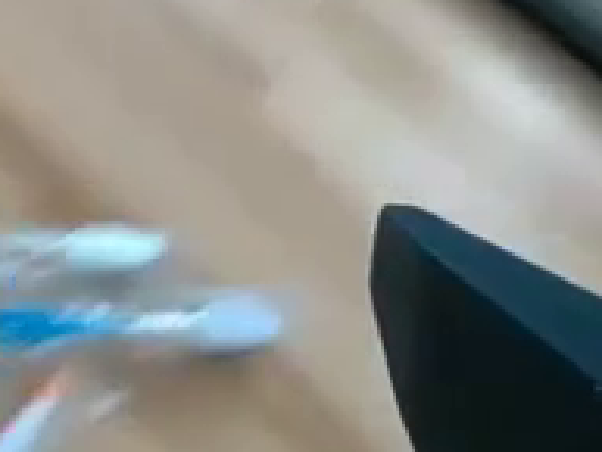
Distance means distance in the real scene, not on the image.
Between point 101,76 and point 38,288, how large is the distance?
0.337ft

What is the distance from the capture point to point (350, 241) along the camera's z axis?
395mm

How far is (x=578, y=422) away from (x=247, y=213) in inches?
12.29

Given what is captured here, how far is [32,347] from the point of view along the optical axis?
0.321 meters

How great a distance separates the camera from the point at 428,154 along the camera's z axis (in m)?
0.431

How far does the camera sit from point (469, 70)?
18.26 inches

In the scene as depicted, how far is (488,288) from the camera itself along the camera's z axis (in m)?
0.090

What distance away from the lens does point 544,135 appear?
0.458 metres

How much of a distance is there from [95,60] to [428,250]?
1.055ft

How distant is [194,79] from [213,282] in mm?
92

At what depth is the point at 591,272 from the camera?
1.398 ft

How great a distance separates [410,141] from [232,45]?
0.083m

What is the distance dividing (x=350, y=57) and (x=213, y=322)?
0.154 m

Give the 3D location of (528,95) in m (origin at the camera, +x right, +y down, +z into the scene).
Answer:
(0.098, -0.059, 0.469)

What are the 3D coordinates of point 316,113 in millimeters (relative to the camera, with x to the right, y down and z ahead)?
(5, -46, 422)

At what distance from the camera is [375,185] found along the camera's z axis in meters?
0.414

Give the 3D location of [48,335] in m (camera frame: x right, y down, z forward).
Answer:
(-0.081, 0.035, 0.324)

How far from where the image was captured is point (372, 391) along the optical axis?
0.366 meters
